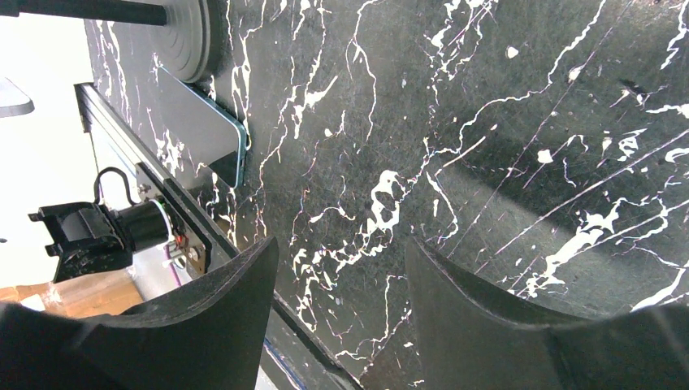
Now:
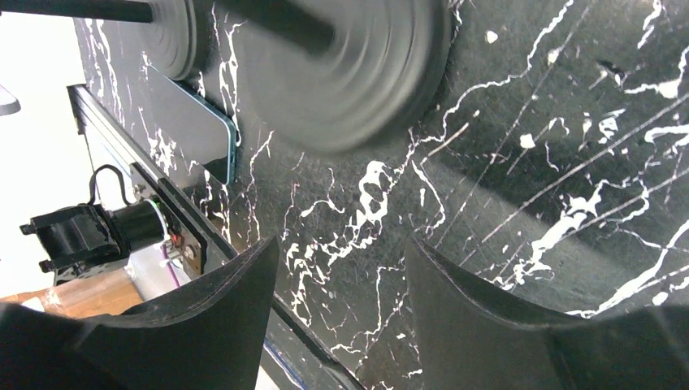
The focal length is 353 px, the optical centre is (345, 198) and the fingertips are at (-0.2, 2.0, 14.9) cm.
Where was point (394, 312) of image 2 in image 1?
[402, 321]
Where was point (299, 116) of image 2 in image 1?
[311, 123]
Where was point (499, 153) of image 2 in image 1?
[515, 167]
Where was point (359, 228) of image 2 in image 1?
[369, 236]
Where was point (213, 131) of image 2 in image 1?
[222, 134]
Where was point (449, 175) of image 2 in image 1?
[464, 187]
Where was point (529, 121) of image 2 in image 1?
[547, 137]
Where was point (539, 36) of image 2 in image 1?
[561, 53]
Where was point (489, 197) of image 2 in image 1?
[504, 210]
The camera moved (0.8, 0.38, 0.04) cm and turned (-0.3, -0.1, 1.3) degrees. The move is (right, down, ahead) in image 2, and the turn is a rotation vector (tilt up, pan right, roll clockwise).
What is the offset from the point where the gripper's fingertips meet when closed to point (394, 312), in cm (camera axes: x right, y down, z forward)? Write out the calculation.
Match in image 1: (402, 321)
Lens distortion: small
Without the rotation = (402, 321) rotated by (0.3, 0.1, -1.3) degrees = (405, 318)
Parallax in x = 405 - 394 = 11 px
Pixels from centre = 405 - 345 = 60 px
Depth = (focal length · move right - pixels from centre · move ahead) / parallax = (353 · 0.8 - 60 · 0.04) / 11 = (282.4 - 2.4) / 11 = 280 / 11 = 25.5 cm
Right of the camera = (x - centre x) · depth / focal length = (394 - 345) · 25.5 / 353 = 3.5 cm
Down from the camera = (y - centre y) · depth / focal length = (312 - 198) · 25.5 / 353 = 8.2 cm
From the fingertips = (right, down, depth) - fingertips = (3.5, 8.2, 25.5) - (-0.2, 2.0, 14.9) = (3.7, 6.2, 10.6) cm
Between the fingers? no
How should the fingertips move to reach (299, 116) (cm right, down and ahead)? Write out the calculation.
Match in image 1: (311, 123)
Lens distortion: small
Without the rotation = (311, 123) rotated by (0.3, 0.1, -1.3) degrees = (310, 122)
Parallax in x = 310 - 299 = 11 px
Pixels from centre = 310 - 345 = -35 px
Depth = (focal length · move right - pixels from centre · move ahead) / parallax = (353 · 0.8 - (-35) · 0.04) / 11 = (282.4 - (-1.4)) / 11 = 283.8 / 11 = 25.8 cm
Right of the camera = (x - centre x) · depth / focal length = (299 - 345) · 25.8 / 353 = -3.4 cm
Down from the camera = (y - centre y) · depth / focal length = (116 - 198) · 25.8 / 353 = -6.0 cm
From the fingertips = (right, down, depth) - fingertips = (-3.4, -6.0, 25.8) - (-0.2, 2.0, 14.9) = (-3.2, -8.0, 10.9) cm
Between the fingers? no
